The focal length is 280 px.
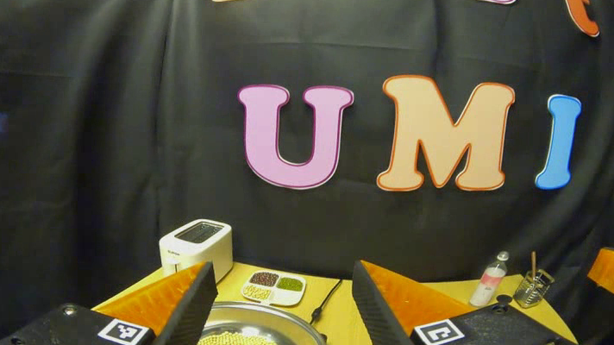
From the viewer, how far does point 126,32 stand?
0.59m

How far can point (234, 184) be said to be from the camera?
737mm

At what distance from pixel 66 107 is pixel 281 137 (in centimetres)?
57.9

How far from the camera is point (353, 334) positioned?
49.2cm

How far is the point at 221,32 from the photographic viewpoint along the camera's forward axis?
674mm

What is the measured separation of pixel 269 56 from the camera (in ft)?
2.14

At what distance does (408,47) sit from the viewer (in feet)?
1.85

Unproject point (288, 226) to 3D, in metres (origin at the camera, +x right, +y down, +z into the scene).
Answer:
(-0.048, 0.165, 0.723)

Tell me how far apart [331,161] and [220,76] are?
409 millimetres

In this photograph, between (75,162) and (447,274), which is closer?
(75,162)

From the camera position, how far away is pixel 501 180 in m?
0.57

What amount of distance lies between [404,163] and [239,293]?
1.742ft

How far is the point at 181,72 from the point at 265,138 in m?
0.37

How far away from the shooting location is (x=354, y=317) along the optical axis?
551mm

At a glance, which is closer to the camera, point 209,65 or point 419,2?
point 419,2

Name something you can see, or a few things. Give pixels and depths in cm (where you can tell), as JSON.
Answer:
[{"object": "bean tray", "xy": [273, 288], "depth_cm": 64.3}, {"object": "toaster", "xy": [197, 247], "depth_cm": 55.8}, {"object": "black cable", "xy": [318, 310]}]

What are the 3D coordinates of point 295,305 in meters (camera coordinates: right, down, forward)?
(-0.021, 0.365, 0.591)
